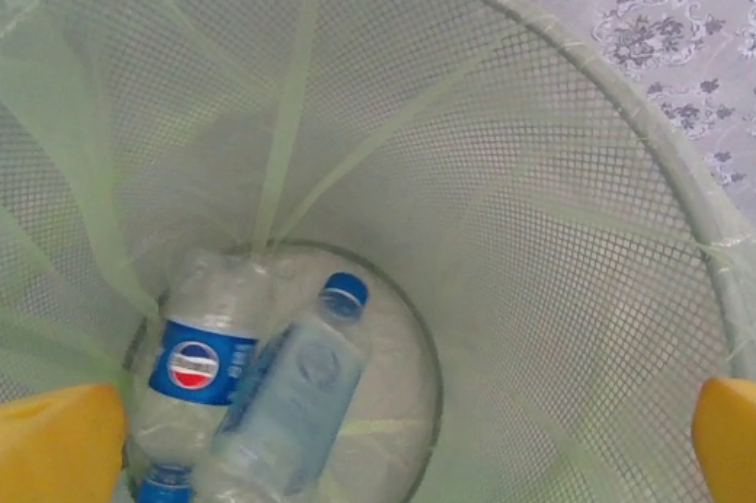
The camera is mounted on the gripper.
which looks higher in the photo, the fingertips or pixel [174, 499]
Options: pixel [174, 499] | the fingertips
the fingertips
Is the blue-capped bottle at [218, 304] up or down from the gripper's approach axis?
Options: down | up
down
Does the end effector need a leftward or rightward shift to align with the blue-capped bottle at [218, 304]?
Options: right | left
left
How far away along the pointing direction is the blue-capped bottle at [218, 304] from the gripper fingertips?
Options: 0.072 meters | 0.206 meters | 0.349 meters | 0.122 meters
0.206 meters
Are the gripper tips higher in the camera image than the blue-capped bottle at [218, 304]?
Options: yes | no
no
